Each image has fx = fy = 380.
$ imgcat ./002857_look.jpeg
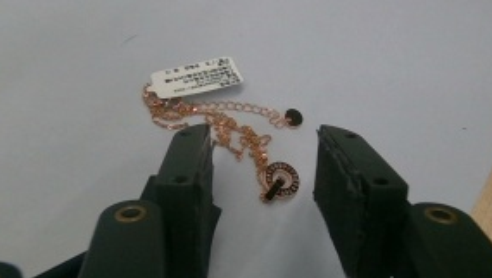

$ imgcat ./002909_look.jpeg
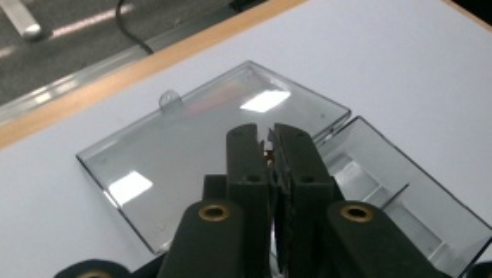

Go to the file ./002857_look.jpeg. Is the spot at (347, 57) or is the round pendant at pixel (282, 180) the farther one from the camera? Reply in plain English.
The farther one is the spot at (347, 57).
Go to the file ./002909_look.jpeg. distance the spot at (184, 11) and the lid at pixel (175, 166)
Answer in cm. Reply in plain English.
That's roughly 127.2 centimeters.
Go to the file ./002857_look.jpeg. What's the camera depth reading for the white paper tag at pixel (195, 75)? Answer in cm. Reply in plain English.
About 13.7 centimeters.
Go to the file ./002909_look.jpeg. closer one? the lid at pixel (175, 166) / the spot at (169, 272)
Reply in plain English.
That would be the spot at (169, 272).
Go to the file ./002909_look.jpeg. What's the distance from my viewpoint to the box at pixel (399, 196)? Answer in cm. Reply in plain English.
Approximately 29.6 centimeters.
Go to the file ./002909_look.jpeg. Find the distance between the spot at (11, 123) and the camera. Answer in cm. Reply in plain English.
Looks like 32.4 centimeters.
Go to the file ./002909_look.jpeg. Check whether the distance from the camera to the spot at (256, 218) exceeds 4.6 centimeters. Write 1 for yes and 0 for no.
1
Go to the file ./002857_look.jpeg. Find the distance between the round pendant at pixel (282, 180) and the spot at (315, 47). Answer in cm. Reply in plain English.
Close to 6.0 centimeters.
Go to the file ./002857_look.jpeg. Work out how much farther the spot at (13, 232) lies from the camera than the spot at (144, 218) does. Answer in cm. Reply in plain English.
Roughly 3.7 centimeters farther from the camera.
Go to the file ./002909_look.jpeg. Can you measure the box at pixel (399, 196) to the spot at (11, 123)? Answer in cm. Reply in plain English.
Roughly 33.3 centimeters in a straight line.
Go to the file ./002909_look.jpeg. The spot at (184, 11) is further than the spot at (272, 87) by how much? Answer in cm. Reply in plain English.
Around 110.6 centimeters, I think.
